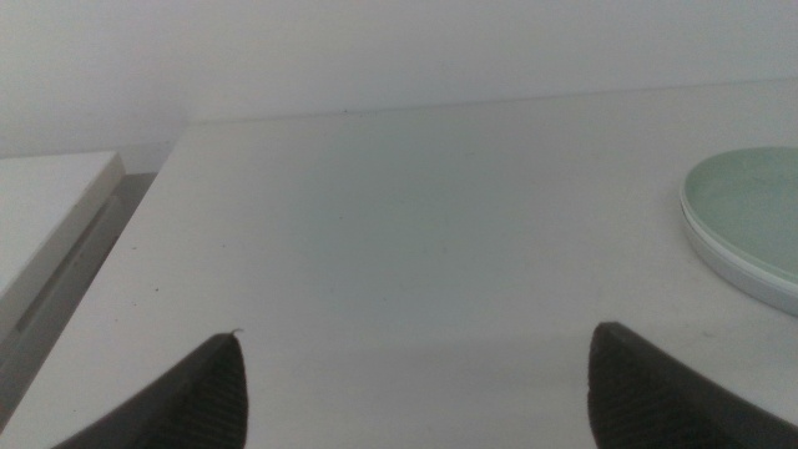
Prompt: Give the lateral move that would center the gripper on the mint green bowl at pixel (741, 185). [cm]
Response: right: 25.2

Prompt: How far must you still advance to be level with the mint green bowl, in cm? Number only.
Response: 30.1

